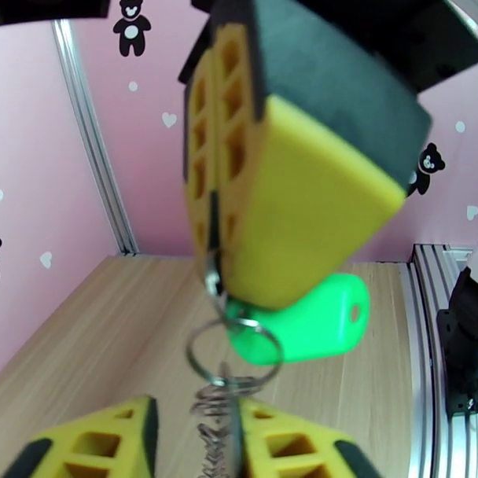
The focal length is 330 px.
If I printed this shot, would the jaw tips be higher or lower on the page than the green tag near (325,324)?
lower
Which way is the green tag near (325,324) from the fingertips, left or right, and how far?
0.030 metres to the right
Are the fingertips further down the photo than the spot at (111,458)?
no
